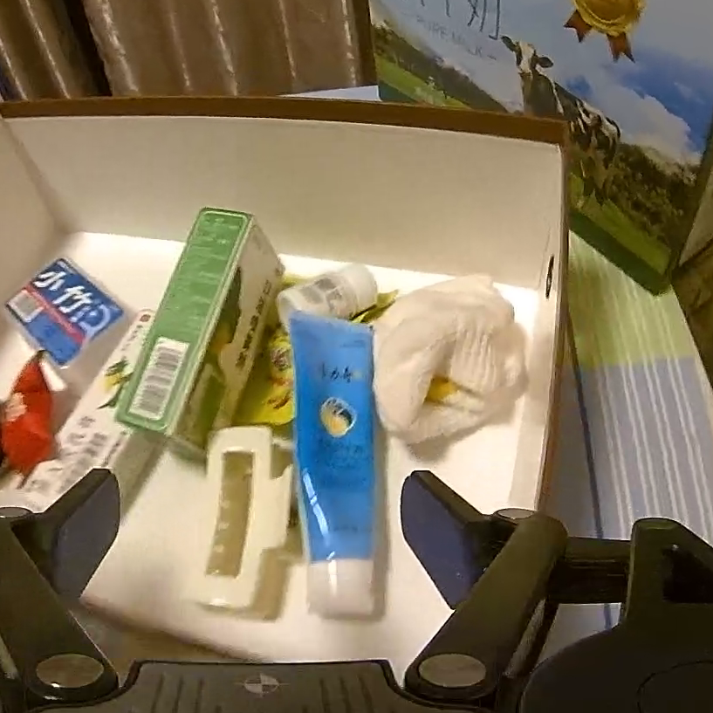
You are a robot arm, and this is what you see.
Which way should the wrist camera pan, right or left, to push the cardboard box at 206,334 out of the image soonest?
Right
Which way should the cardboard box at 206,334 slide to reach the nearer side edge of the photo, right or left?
Left
